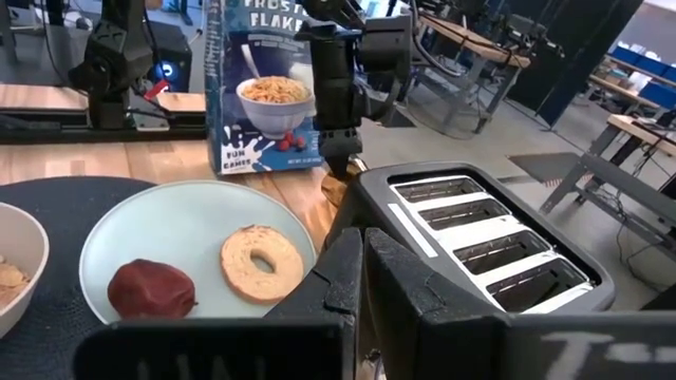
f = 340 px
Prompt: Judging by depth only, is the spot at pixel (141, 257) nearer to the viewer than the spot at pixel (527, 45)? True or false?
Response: true

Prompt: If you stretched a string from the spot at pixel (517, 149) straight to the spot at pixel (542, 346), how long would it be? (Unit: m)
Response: 3.893

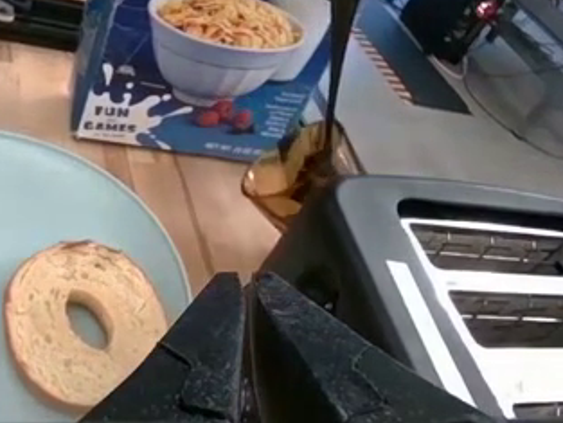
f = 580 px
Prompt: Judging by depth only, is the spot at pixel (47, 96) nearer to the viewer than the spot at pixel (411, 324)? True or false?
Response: false

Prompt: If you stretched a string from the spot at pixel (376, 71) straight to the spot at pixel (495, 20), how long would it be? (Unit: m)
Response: 0.891

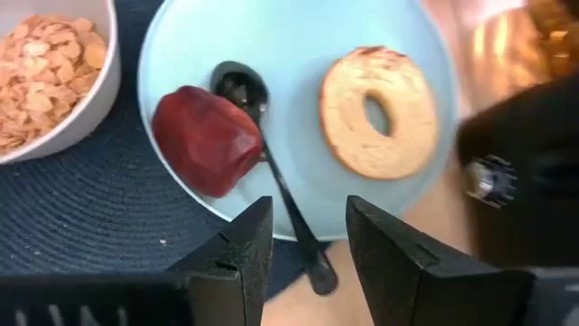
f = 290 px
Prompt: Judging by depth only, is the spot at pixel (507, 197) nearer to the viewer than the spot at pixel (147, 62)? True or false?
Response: true

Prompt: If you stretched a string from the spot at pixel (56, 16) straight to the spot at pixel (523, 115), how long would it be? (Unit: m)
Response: 0.348

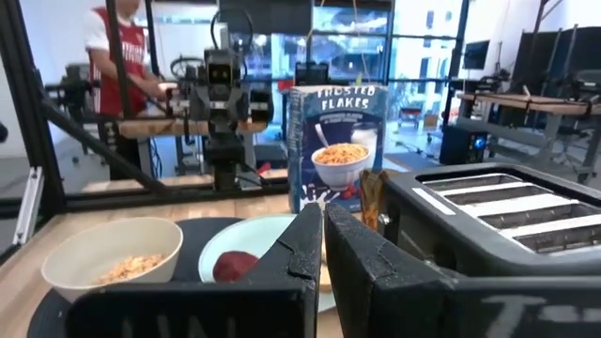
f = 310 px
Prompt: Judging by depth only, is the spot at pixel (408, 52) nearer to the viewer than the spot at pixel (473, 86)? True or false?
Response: false

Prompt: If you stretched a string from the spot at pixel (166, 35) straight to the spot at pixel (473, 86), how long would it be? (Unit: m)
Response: 3.730

